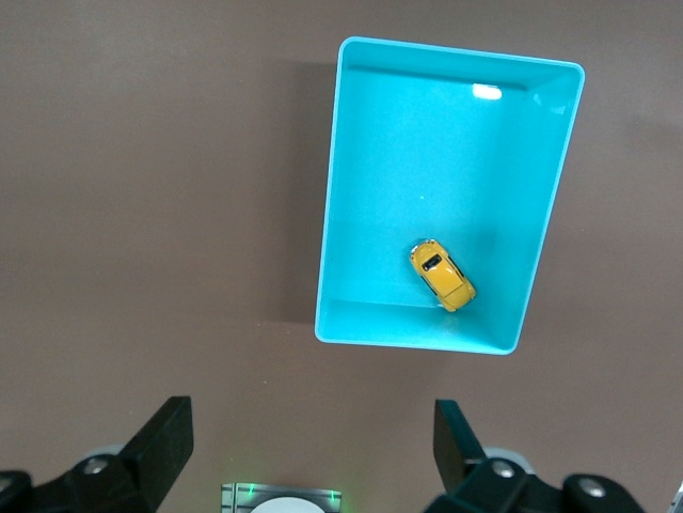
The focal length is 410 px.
- What is the distance between pixel column 267, row 231 and the car seen at column 442, row 276, measured point to point (millimeters)? Return JSON.
- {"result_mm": 234}
- Pixel column 459, row 153 — depth (millimeters)? Return JSON.
- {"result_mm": 517}
- How far back from the lens is pixel column 541, row 234 (millimeters)? Return JSON.
- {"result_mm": 449}
- Does the gap between the lens and the car seen at column 442, row 276 exceed 900 millimeters? Return JSON.
- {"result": false}
